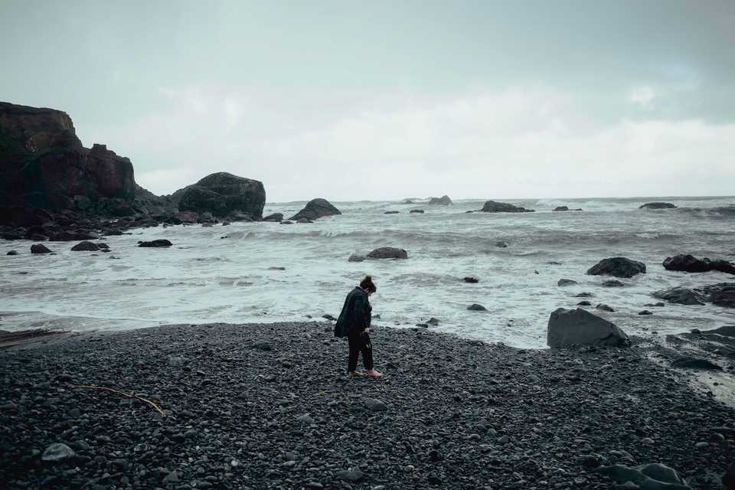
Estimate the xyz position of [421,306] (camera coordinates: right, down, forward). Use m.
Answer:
(1.49, 1.70, 11.77)

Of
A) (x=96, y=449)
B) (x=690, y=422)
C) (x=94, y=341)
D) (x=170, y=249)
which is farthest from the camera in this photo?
(x=170, y=249)

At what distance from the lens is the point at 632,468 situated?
3.94m

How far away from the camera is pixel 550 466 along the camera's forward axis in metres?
4.14

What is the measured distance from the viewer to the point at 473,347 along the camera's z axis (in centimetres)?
806

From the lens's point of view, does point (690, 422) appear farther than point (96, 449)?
Yes

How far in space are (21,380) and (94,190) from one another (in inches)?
1797

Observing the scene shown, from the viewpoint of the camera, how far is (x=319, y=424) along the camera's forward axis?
486cm

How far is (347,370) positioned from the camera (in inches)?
260

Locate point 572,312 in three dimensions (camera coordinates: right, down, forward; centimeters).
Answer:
(407, 135, 847)

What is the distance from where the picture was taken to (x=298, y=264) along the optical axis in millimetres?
19500

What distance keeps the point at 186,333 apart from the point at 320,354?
3006 millimetres

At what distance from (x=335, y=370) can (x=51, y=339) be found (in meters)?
5.62

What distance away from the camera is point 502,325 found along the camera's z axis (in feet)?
32.4

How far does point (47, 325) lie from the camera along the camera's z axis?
362 inches

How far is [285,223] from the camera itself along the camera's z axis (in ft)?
135

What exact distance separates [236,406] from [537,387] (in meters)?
4.12

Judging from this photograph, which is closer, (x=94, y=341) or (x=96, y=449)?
(x=96, y=449)

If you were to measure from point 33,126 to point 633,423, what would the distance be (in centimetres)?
6130

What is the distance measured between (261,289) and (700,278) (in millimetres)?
14963

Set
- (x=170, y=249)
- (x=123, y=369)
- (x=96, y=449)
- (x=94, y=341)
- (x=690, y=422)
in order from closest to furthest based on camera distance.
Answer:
1. (x=96, y=449)
2. (x=690, y=422)
3. (x=123, y=369)
4. (x=94, y=341)
5. (x=170, y=249)

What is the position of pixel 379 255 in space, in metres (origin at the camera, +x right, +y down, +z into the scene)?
(0.58, 0.50, 20.70)

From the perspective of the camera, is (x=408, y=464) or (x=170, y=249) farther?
(x=170, y=249)
